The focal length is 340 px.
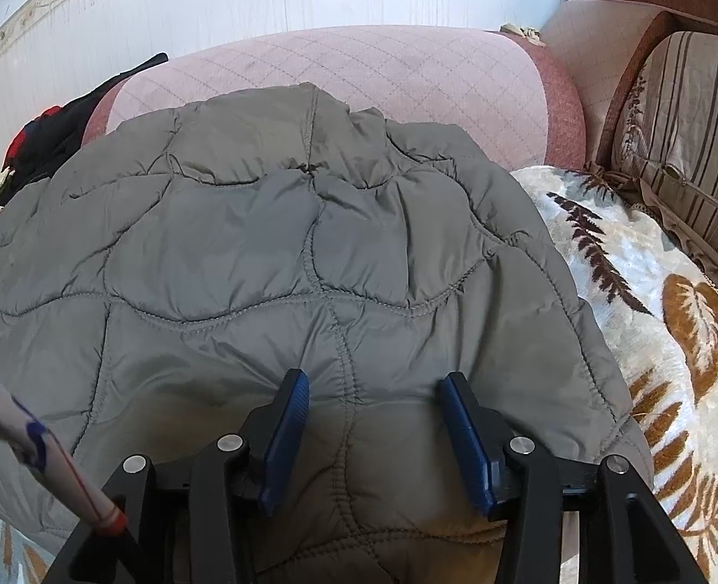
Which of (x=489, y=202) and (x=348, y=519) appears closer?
(x=348, y=519)

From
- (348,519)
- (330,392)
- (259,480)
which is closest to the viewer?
(259,480)

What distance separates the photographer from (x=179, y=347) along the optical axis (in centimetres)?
11.2

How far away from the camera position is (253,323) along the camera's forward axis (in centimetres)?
12.0

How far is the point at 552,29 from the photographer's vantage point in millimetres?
442

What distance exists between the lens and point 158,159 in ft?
0.551

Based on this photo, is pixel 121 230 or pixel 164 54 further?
pixel 164 54

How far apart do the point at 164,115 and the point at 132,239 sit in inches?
4.71

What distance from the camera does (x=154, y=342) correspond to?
11.0 centimetres

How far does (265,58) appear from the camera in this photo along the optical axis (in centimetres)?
34.3

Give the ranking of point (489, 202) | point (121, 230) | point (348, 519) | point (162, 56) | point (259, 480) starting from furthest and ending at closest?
point (162, 56) > point (489, 202) > point (121, 230) > point (348, 519) > point (259, 480)

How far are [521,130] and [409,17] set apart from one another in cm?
36.5

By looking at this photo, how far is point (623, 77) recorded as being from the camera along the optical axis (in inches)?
12.29

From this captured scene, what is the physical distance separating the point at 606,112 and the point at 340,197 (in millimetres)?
493

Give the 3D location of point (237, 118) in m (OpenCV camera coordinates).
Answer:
(-0.078, -0.109, 0.184)

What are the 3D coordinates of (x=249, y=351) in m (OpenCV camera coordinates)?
(-0.040, 0.021, 0.116)

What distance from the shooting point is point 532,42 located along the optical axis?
0.456m

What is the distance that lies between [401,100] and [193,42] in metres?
0.494

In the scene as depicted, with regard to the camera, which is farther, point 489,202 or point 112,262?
point 489,202

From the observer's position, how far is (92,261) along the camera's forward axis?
4.73 inches

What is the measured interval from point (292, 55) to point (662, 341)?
478 millimetres

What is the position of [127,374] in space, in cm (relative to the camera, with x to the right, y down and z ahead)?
(-8.7, 3.0, 10.2)

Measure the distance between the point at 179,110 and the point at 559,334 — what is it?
0.863 feet
